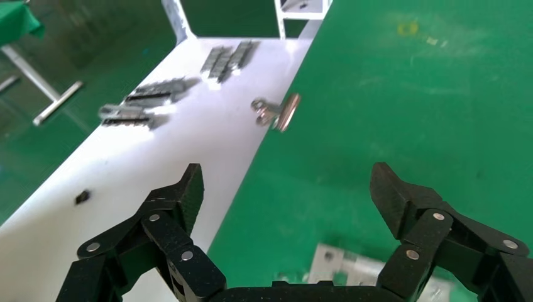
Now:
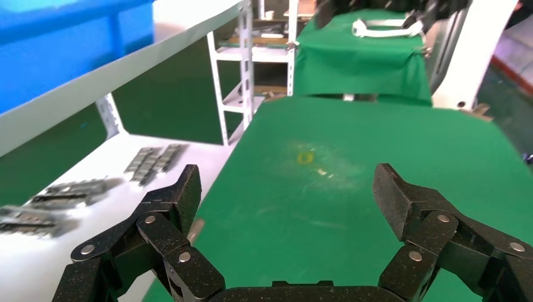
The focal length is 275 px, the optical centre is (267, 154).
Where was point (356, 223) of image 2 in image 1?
[486, 88]
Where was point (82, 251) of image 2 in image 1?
on the gripper
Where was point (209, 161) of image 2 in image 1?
[285, 54]
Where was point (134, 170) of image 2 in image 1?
[209, 68]
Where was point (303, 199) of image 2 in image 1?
[413, 69]
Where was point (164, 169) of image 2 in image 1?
[239, 66]
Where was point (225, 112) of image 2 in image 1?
[285, 20]
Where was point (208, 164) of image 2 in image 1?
[285, 57]
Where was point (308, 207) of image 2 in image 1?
[420, 77]
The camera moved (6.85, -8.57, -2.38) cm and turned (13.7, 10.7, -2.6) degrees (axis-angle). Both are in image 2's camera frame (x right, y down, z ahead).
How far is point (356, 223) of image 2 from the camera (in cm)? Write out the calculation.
Match in image 1: (486, 88)
Lens distortion: small
Without the rotation = (486, 88) rotated by (-13.7, -10.7, 2.6) degrees = (410, 166)
Shift in y = 166 - 223 = -57 px
Pixels from centre = 166 - 154 = 12 px
Depth = (focal length · move down - pixels from centre · move ahead) / shift = (275 · (-8.57) - 12 · (-2.38)) / (-57) = (-2356.75 - (-28.56)) / (-57) = -2328.19 / (-57) = 40.8 cm
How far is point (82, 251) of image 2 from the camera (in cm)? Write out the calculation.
Match in image 1: it moves with the camera, so can't triangulate
Depth ≈ 9.1 cm
